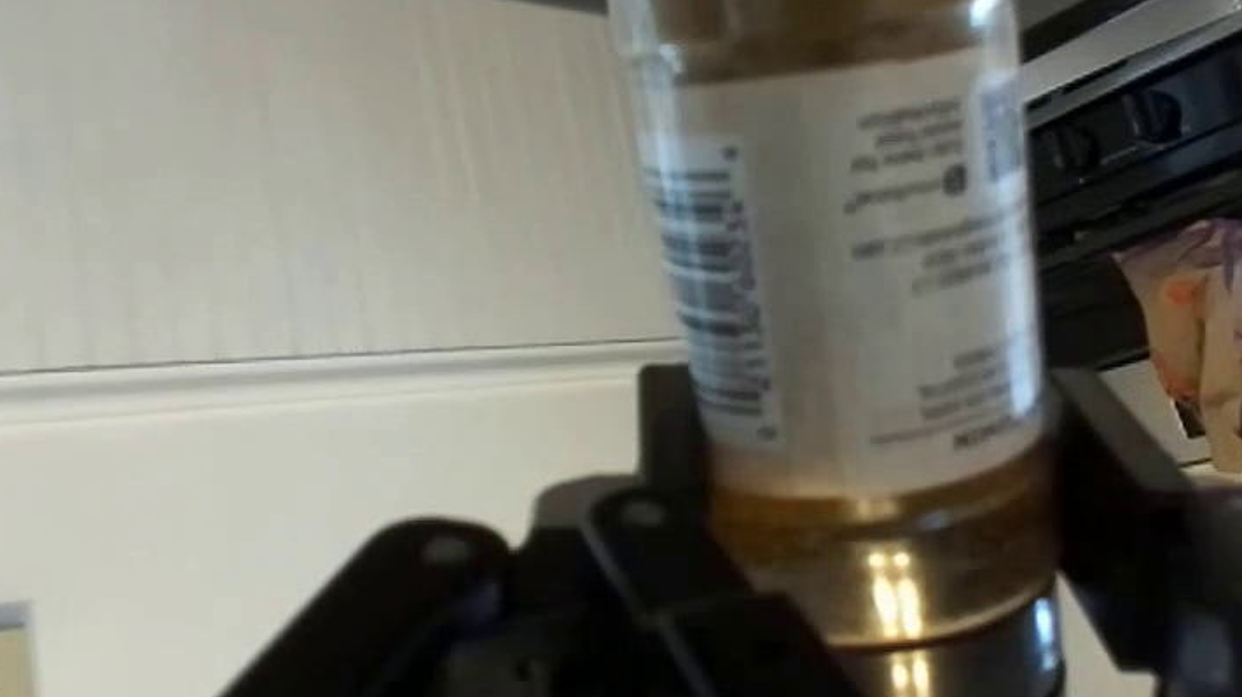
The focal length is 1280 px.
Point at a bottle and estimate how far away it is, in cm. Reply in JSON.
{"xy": [814, 37], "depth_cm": 12.4}
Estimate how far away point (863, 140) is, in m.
0.13
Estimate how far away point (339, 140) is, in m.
1.51
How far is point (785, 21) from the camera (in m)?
0.12
